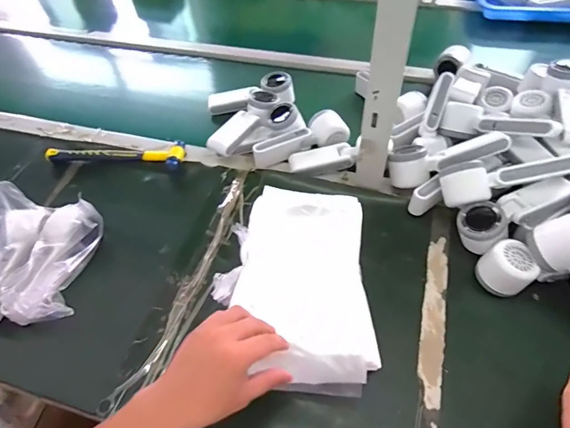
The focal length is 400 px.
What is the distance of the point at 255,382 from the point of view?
37.6 cm

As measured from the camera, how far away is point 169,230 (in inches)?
24.87

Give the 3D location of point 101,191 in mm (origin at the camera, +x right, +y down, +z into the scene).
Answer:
(-315, -39, 684)

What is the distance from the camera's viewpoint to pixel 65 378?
0.561 metres

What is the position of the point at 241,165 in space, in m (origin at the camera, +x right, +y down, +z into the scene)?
(-0.076, -0.084, 0.693)

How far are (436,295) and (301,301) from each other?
18.4cm

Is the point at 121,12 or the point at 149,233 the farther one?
the point at 121,12

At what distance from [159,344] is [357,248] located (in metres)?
0.280

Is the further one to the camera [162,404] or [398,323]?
[398,323]

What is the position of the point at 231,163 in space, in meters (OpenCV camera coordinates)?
(-0.092, -0.087, 0.693)

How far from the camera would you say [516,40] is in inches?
39.00

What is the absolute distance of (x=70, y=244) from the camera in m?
0.535

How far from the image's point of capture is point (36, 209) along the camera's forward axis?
585mm

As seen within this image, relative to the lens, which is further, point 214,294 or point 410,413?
point 214,294

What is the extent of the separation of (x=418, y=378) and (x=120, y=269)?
450 mm

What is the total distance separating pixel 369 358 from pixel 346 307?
6.4cm

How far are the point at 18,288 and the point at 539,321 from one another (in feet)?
2.106

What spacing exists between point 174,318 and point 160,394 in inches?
6.96

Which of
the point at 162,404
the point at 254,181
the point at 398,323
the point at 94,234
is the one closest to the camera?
the point at 162,404

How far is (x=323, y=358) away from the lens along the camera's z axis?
43.3 cm

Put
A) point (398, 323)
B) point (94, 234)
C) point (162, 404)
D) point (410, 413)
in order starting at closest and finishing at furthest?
point (162, 404) → point (410, 413) → point (398, 323) → point (94, 234)

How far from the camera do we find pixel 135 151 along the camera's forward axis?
27.66 inches

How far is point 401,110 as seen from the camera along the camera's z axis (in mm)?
699
